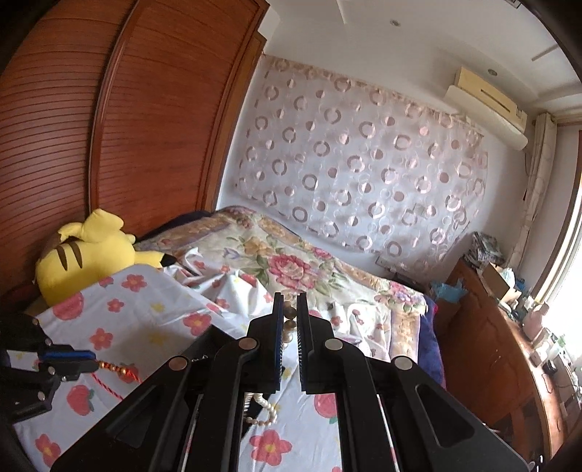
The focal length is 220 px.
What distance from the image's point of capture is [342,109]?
1.642 meters

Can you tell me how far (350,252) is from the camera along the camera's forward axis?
6.771ft

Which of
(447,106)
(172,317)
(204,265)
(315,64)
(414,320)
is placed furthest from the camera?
(315,64)

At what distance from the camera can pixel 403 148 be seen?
157.7cm

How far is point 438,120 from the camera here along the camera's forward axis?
53.82 inches

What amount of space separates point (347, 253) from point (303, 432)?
1922 millimetres

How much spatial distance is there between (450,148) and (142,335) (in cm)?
218.2

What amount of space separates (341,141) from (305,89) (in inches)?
23.72

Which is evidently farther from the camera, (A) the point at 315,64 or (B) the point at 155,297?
(A) the point at 315,64

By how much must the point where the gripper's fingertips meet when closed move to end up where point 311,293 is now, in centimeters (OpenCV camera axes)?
(9.7, 18.5, 87.0)

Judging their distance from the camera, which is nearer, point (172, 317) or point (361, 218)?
point (172, 317)

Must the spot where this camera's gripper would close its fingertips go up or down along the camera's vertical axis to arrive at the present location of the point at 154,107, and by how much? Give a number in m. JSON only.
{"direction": "up", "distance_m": 0.599}

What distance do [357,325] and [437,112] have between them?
5.971 ft

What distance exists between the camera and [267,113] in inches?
73.36

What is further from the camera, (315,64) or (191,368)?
(315,64)

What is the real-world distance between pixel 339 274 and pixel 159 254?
90.9 cm

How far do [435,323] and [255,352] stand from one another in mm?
1895

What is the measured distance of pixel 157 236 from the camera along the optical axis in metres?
0.901

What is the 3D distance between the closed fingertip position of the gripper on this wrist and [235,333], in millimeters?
282

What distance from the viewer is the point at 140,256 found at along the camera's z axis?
64.1 cm

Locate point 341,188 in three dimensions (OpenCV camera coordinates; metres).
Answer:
(0.449, -0.493, 1.899)

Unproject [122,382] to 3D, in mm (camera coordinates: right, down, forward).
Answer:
(-240, 198, 206)

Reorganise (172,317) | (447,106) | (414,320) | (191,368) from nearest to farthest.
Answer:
1. (191,368)
2. (172,317)
3. (414,320)
4. (447,106)

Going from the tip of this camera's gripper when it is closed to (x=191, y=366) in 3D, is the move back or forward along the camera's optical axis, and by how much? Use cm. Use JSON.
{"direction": "back", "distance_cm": 6.1}

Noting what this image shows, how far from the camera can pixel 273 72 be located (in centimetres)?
168.8

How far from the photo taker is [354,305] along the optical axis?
1.001m

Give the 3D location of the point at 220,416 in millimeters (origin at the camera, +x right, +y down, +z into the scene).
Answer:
(-19, 47, 46)
